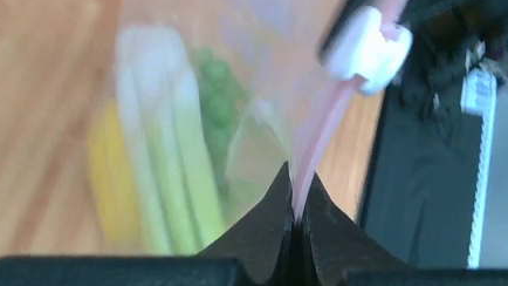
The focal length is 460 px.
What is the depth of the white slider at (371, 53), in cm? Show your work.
Physical span ≈ 2.0 cm
Opposite edges: (340, 32), (397, 71)
Span in the image = √((397 − 340)² + (71 − 32)²) = 69 px
Distance from the camera = focal length × physical span ÷ span in the image = 460 × 2.0 ÷ 69 = 13.3 cm
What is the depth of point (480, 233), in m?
0.47
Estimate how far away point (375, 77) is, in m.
0.13
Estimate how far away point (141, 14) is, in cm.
42.4
